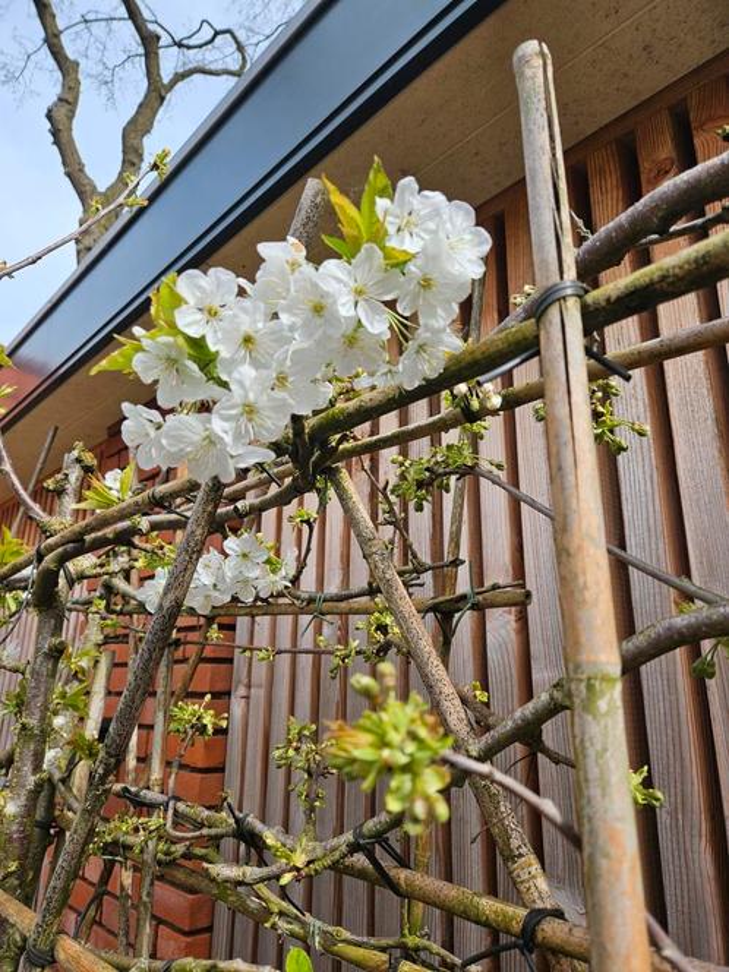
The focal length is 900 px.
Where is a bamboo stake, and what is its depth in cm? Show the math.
Pixel: (448, 703)
Edges: (334, 470), (571, 966)
Apparent size = √((571 - 334)² + (966 - 470)²) = 550 px
Real size ≈ 36.2 cm
Depth = focal length · real size / apparent size = 900 · 36.2 / 550 = 59.2 cm
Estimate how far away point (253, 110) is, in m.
1.175
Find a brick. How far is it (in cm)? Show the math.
Pixel: (182, 908)
Edges: (154, 895), (211, 921)
Apparent size = √((211 - 154)² + (921 - 895)²) = 63 px
Real size ≈ 9.8 cm
Depth = focal length · real size / apparent size = 900 · 9.8 / 63 = 140.0 cm
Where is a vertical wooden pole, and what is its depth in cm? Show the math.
Pixel: (580, 554)
Edges: (529, 41), (624, 971)
Apparent size = √((624 - 529)² + (971 - 41)²) = 935 px
Real size ≈ 38.1 cm
Depth = focal length · real size / apparent size = 900 · 38.1 / 935 = 36.7 cm
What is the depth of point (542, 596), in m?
0.995
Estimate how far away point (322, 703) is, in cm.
129.8
